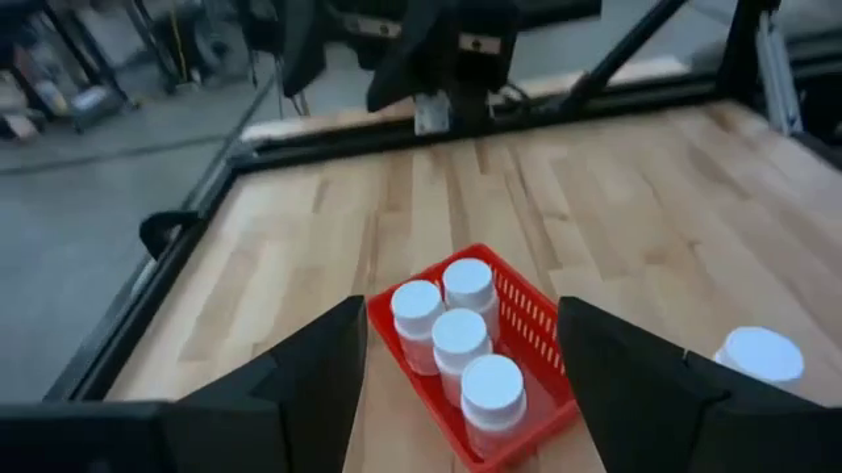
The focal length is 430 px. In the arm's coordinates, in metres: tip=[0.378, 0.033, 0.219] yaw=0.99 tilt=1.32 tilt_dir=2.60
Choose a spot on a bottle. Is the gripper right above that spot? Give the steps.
Bottle: pixel (461, 333)
Where the gripper would land: below the image
Offset right in the image ≈ -0.008 m
Offset up in the image ≈ 0.112 m
Image right, in the arm's axes = (cos(yaw), sin(yaw)) = (cos(0.99), sin(0.99)) = (0.549, 0.836)
Image up, in the arm's axes = (-sin(yaw), cos(yaw)) = (-0.836, 0.549)
Move = offset right × image right + offset up × image up = -0.008 × (0.549, 0.836) + 0.112 × (-0.836, 0.549) = (-0.098, 0.055) m
Goal = tip + move = (0.378, 0.033) + (-0.098, 0.055) = (0.280, 0.088) m
Distance to move = √((-0.098)² + 0.055²) = 0.112 m
Lined up (within 0.02 m)? 0.112 ≥ 0.02, so no
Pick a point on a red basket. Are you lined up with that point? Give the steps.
Red basket: pixel (528, 343)
Where the gripper would land: below the image
Offset right in the image ≈ 0.041 m
Offset up in the image ≈ 0.151 m
Image right, in the arm's axes = (cos(yaw), sin(yaw)) = (cos(0.99), sin(0.99)) = (0.549, 0.836)
Image up, in the arm's axes = (-sin(yaw), cos(yaw)) = (-0.836, 0.549)
Move = offset right × image right + offset up × image up = 0.041 × (0.549, 0.836) + 0.151 × (-0.836, 0.549) = (-0.104, 0.117) m
Goal = tip + move = (0.378, 0.033) + (-0.104, 0.117) = (0.274, 0.150) m
Distance to move = √((-0.104)² + 0.117²) = 0.157 m
Lined up (within 0.02 m)? 0.157 ≥ 0.02, so no
